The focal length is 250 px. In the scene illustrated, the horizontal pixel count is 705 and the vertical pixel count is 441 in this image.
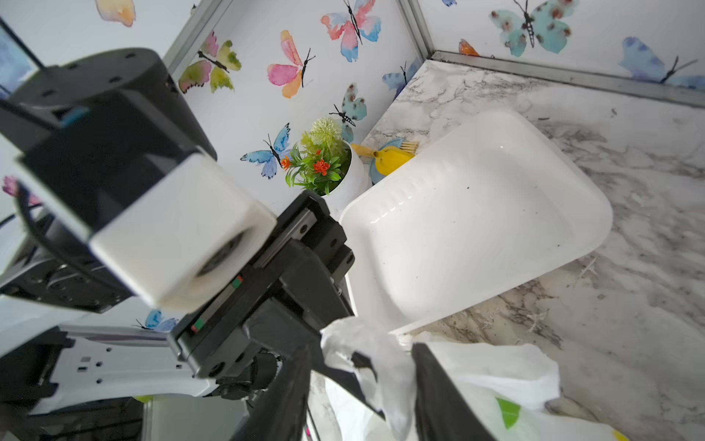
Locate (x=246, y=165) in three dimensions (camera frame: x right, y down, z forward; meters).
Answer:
(-0.263, -0.122, 0.601)

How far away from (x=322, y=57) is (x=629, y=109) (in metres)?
0.551

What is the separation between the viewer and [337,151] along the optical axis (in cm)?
48.2

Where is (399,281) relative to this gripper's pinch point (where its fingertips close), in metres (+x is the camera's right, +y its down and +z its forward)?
(0.081, 0.055, 0.353)

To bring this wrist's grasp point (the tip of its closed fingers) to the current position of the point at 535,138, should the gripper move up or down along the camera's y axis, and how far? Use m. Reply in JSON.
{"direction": "up", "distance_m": 0.155}

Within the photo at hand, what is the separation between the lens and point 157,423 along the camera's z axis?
70.6 centimetres

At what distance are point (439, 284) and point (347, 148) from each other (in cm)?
29.2

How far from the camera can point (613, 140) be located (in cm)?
34.8

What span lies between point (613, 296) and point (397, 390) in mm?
358

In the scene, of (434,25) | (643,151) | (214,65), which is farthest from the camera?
(434,25)

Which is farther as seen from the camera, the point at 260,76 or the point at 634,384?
the point at 260,76

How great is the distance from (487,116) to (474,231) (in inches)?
6.85

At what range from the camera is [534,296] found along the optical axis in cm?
33.2

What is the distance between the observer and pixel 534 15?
416 mm

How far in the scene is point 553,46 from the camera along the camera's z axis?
431 millimetres

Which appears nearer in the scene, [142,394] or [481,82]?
[142,394]

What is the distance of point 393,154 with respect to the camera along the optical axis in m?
0.548

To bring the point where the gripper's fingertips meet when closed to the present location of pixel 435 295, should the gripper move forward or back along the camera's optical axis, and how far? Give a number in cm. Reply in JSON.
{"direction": "forward", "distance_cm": 30.8}

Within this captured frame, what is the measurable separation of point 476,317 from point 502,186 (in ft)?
0.656

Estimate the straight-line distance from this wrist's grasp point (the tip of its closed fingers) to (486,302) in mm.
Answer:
334

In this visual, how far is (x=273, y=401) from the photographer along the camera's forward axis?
66 mm

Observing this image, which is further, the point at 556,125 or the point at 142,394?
the point at 556,125

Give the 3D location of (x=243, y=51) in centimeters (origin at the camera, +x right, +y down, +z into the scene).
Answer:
(-22.1, -31.0, 48.9)

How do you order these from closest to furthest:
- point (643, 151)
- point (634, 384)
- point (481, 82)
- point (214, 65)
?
1. point (634, 384)
2. point (643, 151)
3. point (214, 65)
4. point (481, 82)

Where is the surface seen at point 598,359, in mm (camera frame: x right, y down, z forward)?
(277, 148, 279)

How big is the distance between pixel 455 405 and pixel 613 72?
0.571m

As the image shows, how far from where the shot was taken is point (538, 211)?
0.364 metres
